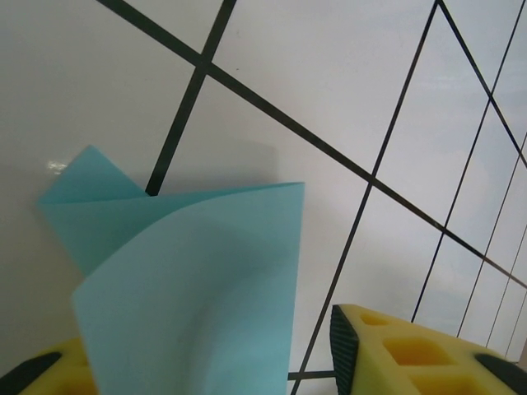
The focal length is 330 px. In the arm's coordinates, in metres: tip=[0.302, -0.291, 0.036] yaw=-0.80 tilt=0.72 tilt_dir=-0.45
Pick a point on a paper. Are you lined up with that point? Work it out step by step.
Paper: at (211, 271)
Spot straight below the gripper: (224, 287)
Error right in the picture ≈ -0.004 m
Error up in the picture ≈ 0.007 m
Picture right, in the arm's axes = (cos(yaw), sin(yaw)) = (cos(-0.80), sin(-0.80)) = (0.697, -0.717)
Picture up, in the arm's axes = (-sin(yaw), cos(yaw)) = (0.717, 0.697)
Move = error right × picture right + error up × picture up = -0.004 × (0.697, -0.717) + 0.007 × (0.717, 0.697) = (0.002, 0.008) m
New position = tip + move = (0.302, -0.291) + (0.002, 0.008) = (0.304, -0.283) m
Length of the move = √(0.002² + 0.008²) = 0.008 m
Lined up (within 0.02 m)? 0.008 < 0.02, so yes
